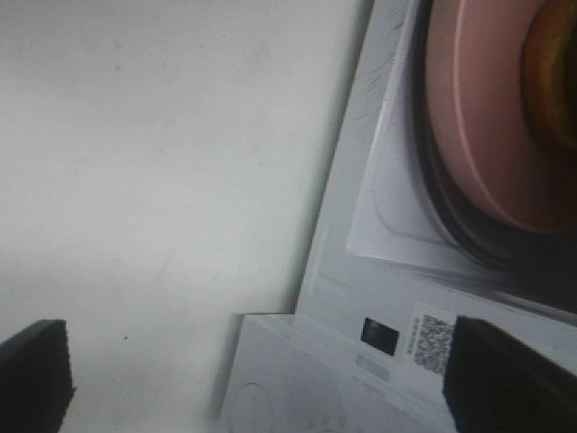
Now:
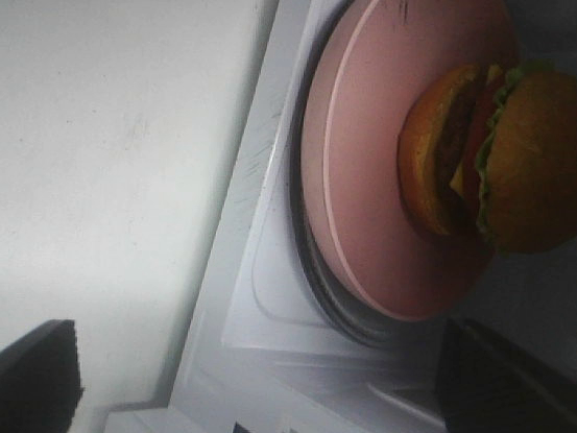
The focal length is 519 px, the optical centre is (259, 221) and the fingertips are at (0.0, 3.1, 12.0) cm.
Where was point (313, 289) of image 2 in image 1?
[434, 204]
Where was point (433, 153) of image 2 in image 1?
[563, 58]
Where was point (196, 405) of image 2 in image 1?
[323, 308]
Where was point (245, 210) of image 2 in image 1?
[367, 124]
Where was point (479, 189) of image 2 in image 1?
out of view
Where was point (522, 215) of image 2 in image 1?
out of view
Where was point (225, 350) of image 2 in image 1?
[351, 257]
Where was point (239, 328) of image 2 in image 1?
[363, 237]
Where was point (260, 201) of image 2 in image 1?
[382, 114]
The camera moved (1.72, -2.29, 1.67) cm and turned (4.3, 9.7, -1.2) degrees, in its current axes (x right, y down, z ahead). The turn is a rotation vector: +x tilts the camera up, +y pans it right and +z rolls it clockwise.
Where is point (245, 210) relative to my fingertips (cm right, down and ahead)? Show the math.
Same point in image 1: (367, 124)
Lens distortion: small
Corrected for the turn = (367, 124) rotated by (-4.3, -9.7, 1.2) degrees = (278, 167)
Disparity in y = 167 - 210 = -43 px
Pixels from centre = 167 - 221 = -54 px
Depth = (focal length * move down - pixels from centre * move ahead) / disparity = (519 * (-2.29) - (-54) * 1.67) / (-43) = (-1188.51 - (-90.18)) / (-43) = -1098.33 / (-43) = 25.5 cm
Right of the camera = (x - centre x) * depth / focal length = (245 - 259) * 25.5 / 519 = -0.7 cm
Down from the camera = (y - centre y) * depth / focal length = (210 - 221) * 25.5 / 519 = -0.5 cm
From the fingertips = (right, down, depth) - fingertips = (-0.7, -0.5, 25.5) - (0.0, 3.1, 12.0) = (-0.7, -3.6, 13.5) cm
Would closing now pinch that exact spot? no
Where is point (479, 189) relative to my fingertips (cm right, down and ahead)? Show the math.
Same point in image 1: out of view, so can't triangulate
Estimated depth: about 28.2 cm
Right of the camera: about 11.8 cm
Down from the camera: about -1.7 cm
From the fingertips = (right, down, depth) - fingertips = (11.8, -1.7, 28.2) - (0.0, 3.1, 12.0) = (11.8, -4.8, 16.2) cm
Would closing now pinch that exact spot? no
